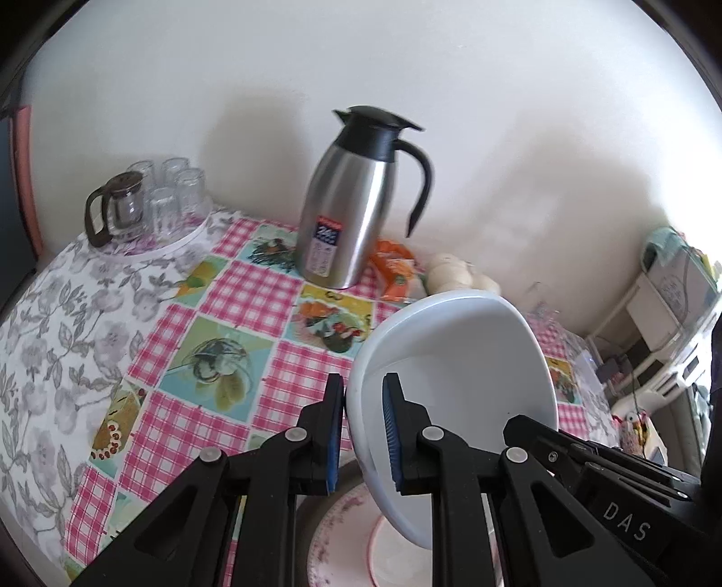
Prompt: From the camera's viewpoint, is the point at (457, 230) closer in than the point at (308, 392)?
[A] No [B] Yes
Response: A

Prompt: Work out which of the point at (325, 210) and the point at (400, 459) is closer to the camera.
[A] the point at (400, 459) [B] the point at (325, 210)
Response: A

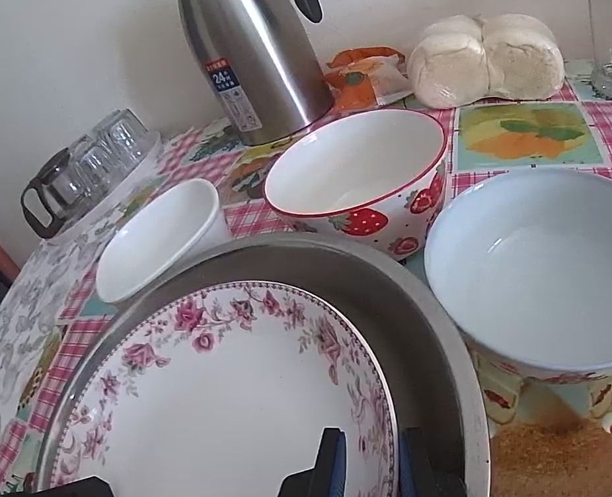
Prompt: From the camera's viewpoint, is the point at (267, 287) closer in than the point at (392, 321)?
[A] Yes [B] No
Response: B

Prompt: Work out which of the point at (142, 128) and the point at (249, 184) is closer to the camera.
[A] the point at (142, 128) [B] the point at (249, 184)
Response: B

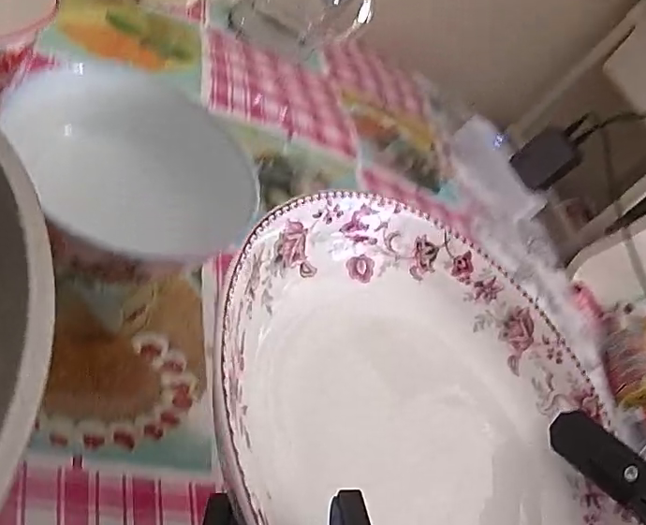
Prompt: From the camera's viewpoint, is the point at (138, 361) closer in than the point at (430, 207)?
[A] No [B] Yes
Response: B

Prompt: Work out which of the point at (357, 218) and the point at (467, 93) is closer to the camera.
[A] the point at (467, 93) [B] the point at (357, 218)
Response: B

